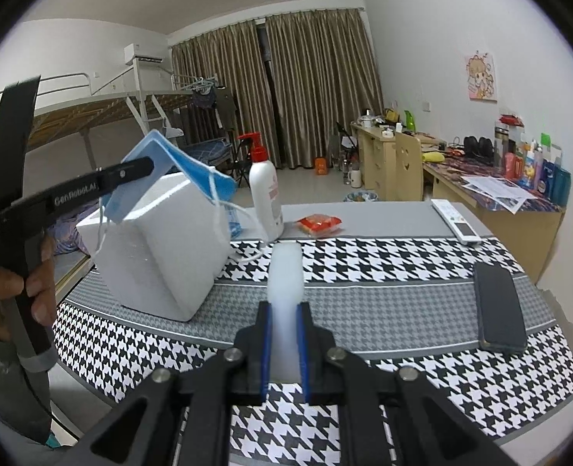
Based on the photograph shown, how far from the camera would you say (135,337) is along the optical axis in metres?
0.27

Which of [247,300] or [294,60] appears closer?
[247,300]

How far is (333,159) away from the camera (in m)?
3.44

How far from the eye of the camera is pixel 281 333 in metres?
0.11

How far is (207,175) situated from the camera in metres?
0.18

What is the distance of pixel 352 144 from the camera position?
2.93 meters

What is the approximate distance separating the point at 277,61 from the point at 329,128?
140.2cm

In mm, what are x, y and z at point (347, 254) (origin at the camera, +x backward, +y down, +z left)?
(-381, 34, -101)

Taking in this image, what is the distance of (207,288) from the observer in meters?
0.34

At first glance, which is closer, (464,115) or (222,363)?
(222,363)

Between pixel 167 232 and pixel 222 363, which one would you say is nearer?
pixel 222 363

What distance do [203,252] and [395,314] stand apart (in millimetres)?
273

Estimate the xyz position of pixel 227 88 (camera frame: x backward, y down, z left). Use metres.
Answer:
(-3.321, -2.401, 0.958)

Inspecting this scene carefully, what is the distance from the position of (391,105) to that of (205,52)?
3102mm

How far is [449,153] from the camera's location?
1.00m

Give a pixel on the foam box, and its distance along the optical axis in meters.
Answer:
[167,251], 0.252 meters

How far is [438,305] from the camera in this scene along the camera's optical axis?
251mm

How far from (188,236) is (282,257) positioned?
18.8cm
